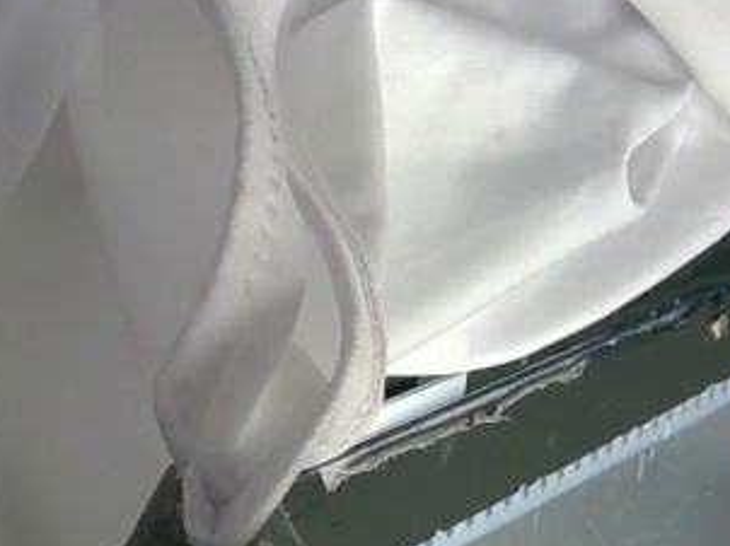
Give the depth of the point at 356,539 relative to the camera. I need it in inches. 13.1 inches
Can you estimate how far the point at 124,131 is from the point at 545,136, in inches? 6.7 inches
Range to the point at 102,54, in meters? 0.144 meters
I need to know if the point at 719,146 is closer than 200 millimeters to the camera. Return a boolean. False
